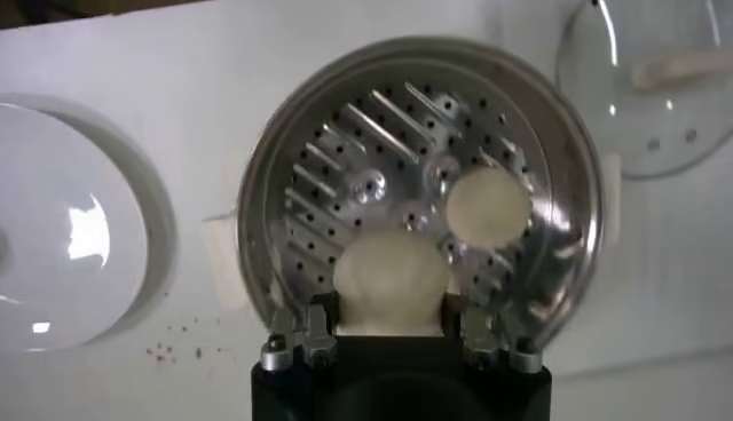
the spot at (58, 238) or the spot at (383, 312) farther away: the spot at (58, 238)
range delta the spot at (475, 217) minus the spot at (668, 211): -21cm
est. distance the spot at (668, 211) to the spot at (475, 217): 40cm
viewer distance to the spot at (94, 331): 50cm
